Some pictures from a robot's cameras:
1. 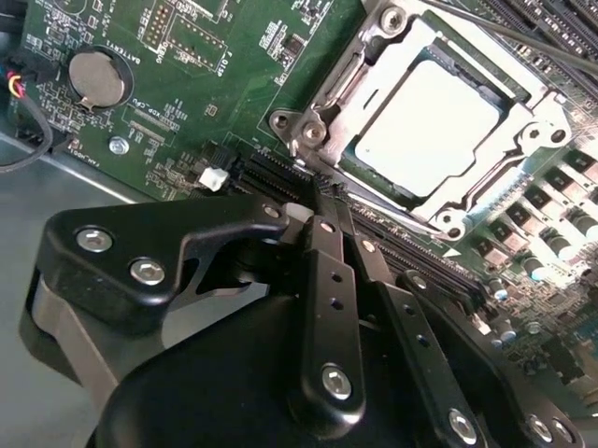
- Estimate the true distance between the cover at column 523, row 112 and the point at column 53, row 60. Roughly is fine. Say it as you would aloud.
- eighteen centimetres
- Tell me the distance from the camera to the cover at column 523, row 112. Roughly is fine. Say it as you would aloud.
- thirteen centimetres
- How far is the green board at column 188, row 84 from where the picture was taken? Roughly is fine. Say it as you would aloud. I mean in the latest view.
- fourteen centimetres
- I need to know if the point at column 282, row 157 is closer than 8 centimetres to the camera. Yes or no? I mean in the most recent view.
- no
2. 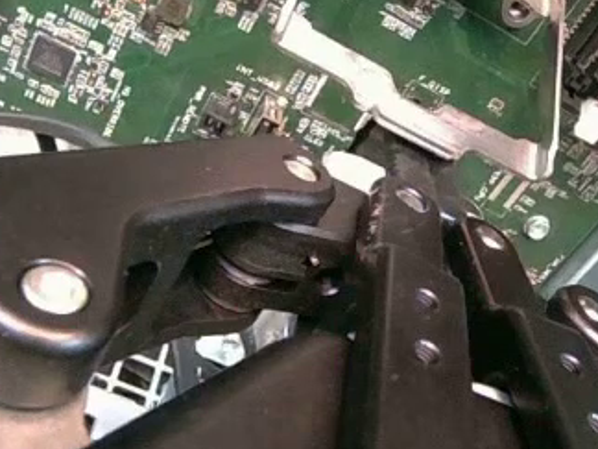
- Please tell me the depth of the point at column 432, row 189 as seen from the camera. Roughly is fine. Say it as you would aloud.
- fourteen centimetres
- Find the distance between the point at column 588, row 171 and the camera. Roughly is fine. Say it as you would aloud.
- twenty-one centimetres
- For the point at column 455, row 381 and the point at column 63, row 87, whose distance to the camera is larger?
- the point at column 63, row 87
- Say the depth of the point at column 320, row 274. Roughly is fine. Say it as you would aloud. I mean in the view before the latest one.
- nine centimetres
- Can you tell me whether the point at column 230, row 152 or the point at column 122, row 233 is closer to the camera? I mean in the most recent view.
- the point at column 122, row 233
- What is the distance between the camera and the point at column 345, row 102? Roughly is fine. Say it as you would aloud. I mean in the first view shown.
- thirteen centimetres
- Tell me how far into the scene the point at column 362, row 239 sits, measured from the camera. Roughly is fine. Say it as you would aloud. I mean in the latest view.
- eleven centimetres
